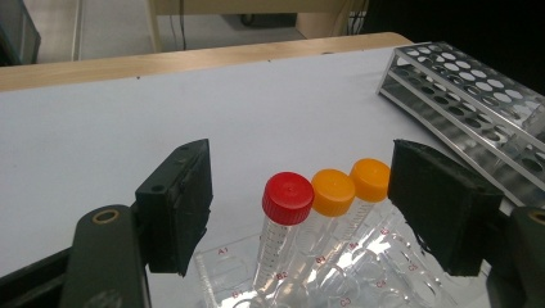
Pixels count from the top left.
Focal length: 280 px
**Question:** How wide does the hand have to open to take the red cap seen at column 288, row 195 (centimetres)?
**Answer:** Roughly 1.9 cm.

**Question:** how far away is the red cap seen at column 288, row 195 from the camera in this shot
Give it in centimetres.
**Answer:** Roughly 11.3 cm.

